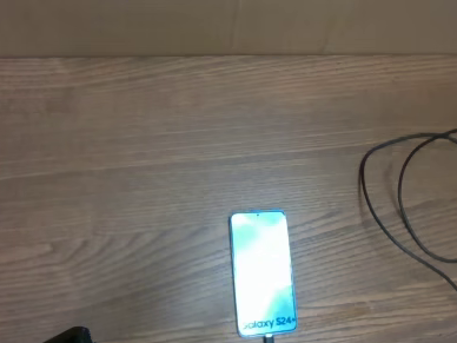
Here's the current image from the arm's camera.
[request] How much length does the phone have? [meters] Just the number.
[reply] 0.157
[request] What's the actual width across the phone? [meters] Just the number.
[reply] 0.075
